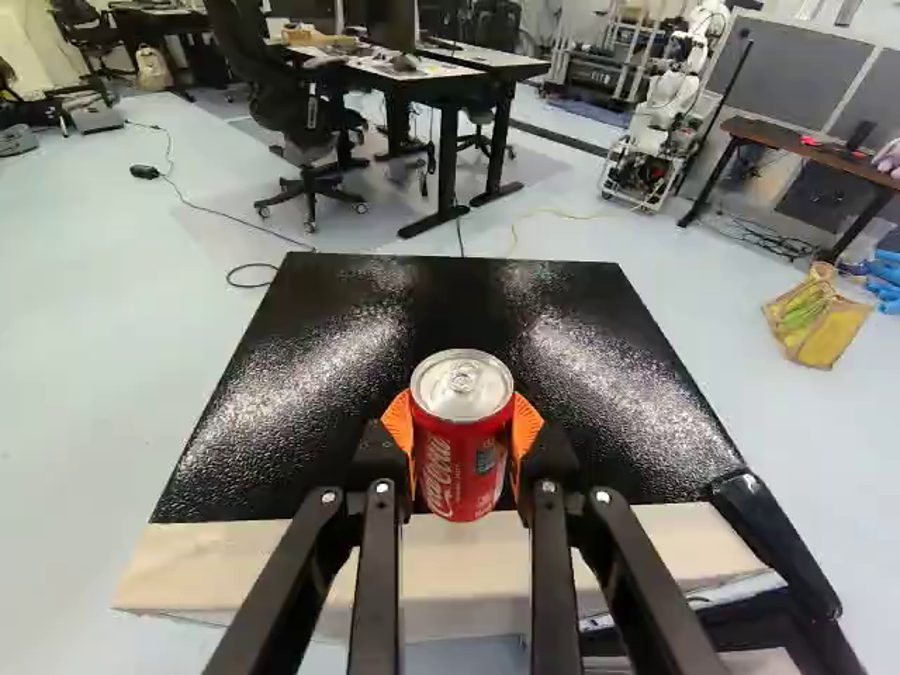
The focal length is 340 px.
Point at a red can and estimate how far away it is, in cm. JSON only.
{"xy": [460, 387], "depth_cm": 17.3}
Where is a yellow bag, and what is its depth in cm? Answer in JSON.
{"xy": [813, 322], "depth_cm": 149.6}
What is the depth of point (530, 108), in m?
4.32
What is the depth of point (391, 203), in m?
2.31
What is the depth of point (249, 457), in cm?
26.3
